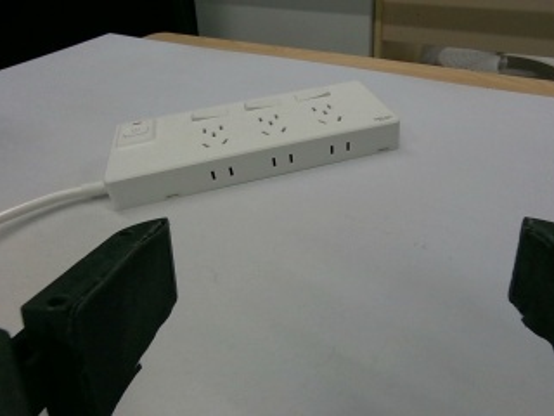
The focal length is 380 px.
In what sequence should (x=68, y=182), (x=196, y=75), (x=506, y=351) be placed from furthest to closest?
(x=196, y=75) > (x=68, y=182) > (x=506, y=351)

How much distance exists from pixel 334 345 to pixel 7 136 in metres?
0.381

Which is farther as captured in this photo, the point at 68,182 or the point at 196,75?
the point at 196,75

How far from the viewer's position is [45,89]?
0.478m

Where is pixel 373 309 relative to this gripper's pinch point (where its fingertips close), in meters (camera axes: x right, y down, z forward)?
(0.029, 0.041, 0.070)

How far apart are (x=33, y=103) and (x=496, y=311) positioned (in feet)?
1.625

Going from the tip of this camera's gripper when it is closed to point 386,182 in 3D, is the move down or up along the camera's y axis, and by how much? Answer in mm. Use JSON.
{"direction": "up", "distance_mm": 26}

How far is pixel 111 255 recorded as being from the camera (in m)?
0.076

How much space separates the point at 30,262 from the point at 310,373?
18.4 cm

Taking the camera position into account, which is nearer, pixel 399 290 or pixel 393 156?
pixel 399 290

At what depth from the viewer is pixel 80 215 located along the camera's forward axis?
26.9cm

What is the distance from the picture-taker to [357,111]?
290 millimetres

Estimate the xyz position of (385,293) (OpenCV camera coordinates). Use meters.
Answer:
(0.055, 0.044, 0.187)

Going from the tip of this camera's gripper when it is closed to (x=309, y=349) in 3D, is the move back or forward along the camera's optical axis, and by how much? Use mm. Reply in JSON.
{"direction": "forward", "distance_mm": 58}

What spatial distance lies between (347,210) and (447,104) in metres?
0.178

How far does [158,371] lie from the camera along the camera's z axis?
0.172m

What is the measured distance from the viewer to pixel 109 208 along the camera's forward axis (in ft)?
0.893

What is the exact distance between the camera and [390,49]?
1.512 m

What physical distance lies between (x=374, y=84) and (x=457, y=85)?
83 mm

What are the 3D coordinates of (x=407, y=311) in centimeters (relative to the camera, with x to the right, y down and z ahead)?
(6.4, 5.0, 17.8)

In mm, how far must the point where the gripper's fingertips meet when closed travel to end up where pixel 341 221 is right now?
123

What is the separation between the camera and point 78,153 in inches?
13.43

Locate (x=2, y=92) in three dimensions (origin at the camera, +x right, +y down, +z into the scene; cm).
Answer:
(-33.0, -13.9, 48.2)

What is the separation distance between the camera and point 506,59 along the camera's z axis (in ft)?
5.532

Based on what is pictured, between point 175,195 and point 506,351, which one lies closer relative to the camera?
point 506,351

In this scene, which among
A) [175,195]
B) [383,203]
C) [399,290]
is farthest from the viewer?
[175,195]

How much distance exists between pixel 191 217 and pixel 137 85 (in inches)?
10.71
